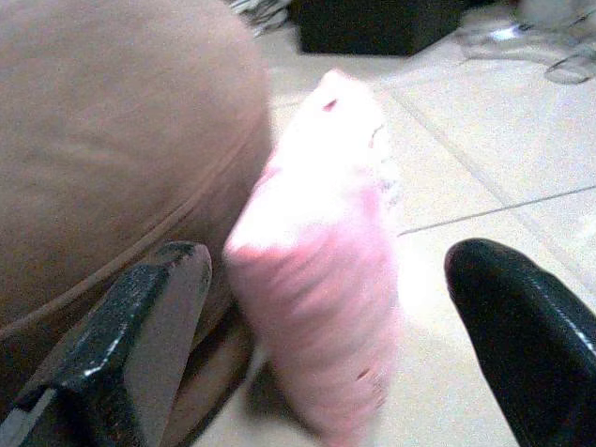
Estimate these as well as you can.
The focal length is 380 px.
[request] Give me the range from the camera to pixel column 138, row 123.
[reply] about 26.6 cm
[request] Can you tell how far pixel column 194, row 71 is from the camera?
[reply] about 32.2 cm
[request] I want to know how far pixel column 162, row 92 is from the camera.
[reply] about 28.9 cm
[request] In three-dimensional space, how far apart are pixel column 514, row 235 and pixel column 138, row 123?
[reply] about 67.5 cm
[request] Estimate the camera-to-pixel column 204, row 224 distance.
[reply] about 29.7 cm
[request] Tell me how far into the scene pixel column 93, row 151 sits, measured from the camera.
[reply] about 24.1 cm
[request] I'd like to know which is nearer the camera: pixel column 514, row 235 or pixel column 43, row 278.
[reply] pixel column 43, row 278
